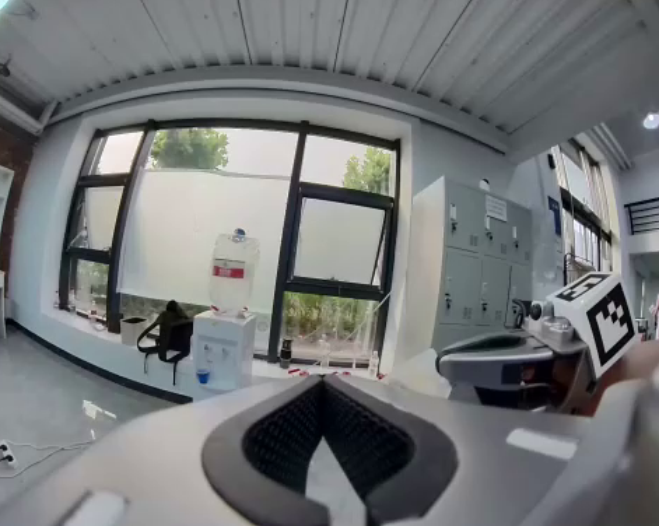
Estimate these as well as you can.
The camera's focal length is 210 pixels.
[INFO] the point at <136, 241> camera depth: 164.9 cm
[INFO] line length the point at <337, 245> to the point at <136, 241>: 199.9 cm
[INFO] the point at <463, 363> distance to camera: 15.4 cm
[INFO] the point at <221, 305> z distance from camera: 110.0 cm
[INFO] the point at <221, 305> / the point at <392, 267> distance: 139.3 cm
